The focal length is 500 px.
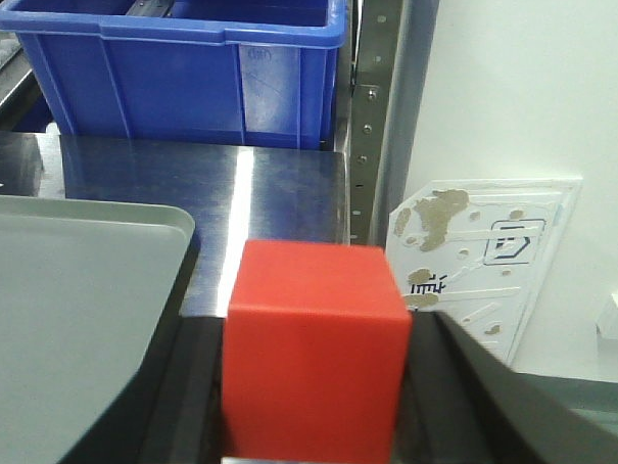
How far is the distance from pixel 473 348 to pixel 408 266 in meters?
0.837

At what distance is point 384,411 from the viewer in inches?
3.84

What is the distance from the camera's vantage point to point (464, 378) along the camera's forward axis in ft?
0.302

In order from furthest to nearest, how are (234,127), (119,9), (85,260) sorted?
1. (119,9)
2. (234,127)
3. (85,260)

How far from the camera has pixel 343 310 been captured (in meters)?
0.091

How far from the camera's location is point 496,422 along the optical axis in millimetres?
77

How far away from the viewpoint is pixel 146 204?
45.0cm

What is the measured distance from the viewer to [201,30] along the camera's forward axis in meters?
0.484

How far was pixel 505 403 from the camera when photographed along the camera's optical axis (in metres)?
0.078

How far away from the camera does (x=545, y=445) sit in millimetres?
68

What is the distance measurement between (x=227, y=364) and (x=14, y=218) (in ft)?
1.438

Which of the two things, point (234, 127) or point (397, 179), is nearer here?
point (234, 127)

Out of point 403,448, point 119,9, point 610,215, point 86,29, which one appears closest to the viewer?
point 403,448

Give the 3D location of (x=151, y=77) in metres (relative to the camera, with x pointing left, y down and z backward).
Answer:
(0.167, -0.165, -0.537)

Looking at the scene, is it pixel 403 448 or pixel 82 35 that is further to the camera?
pixel 82 35

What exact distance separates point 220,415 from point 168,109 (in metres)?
0.524

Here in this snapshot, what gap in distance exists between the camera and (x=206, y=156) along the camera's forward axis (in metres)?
0.558

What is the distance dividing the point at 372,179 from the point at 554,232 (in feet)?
1.175

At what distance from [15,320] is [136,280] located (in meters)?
0.086

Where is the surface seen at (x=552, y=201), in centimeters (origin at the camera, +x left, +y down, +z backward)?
(-40.6, -5.1, -85.9)

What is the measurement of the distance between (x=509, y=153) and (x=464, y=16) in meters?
0.233

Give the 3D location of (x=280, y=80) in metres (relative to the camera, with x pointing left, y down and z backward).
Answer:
(0.030, -0.160, -0.530)

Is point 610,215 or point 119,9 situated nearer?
point 119,9
